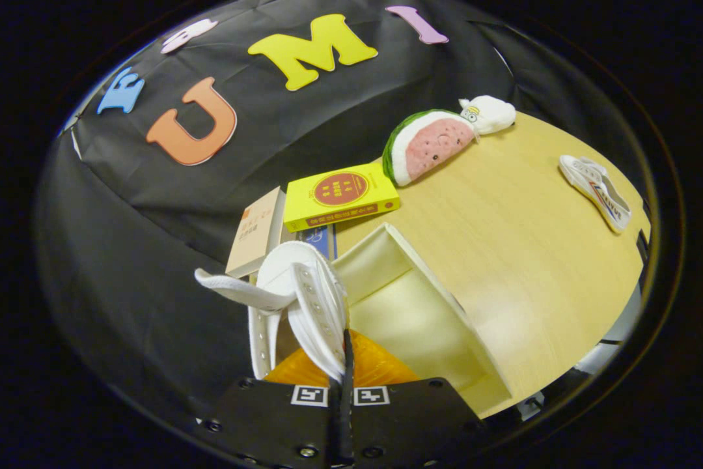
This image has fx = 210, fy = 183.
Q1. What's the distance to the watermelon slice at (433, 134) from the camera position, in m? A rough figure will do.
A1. 0.41 m

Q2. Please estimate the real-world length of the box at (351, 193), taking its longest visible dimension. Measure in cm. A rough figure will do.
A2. 27 cm

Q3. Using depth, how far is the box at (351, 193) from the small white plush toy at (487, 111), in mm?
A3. 496 mm

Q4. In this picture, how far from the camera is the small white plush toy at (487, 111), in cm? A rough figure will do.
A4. 38 cm

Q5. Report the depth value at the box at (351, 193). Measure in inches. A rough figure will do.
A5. 19 in

